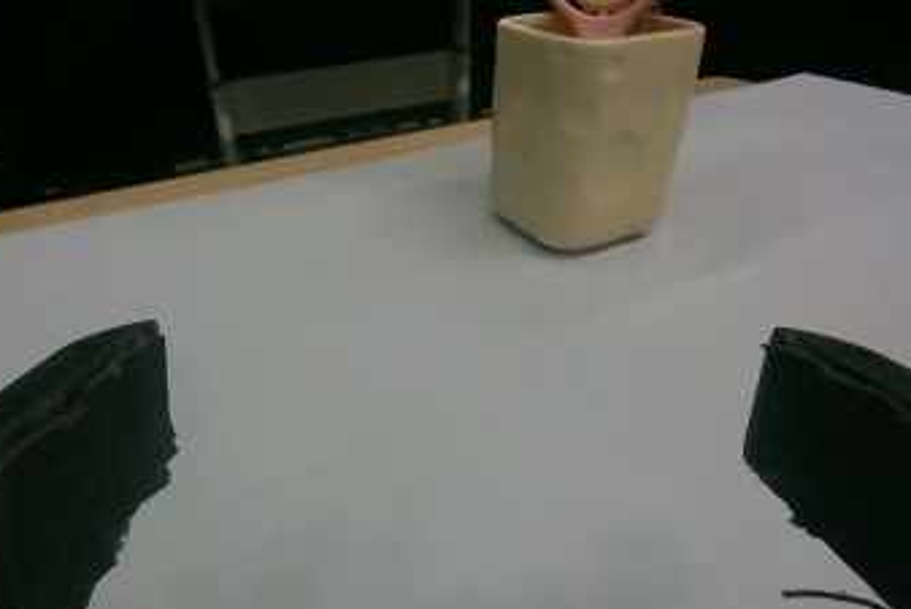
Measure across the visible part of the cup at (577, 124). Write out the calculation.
True size ≈ 9.8 cm
Endpoints: (492, 122), (681, 128)
Size in the image = √((681 − 492)² + (128 − 122)²) = 189 px
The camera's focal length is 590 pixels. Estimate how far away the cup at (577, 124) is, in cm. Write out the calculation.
Depth = focal length × true size / size in the image = 590 × 9.8 / 189 = 30.6 cm
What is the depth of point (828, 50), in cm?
89.2
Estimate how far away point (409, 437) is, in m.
0.223
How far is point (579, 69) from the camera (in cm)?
26.7
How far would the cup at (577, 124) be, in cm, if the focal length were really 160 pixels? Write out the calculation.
Depth = focal length × true size / size in the image = 160 × 9.8 / 189 = 8.3 cm
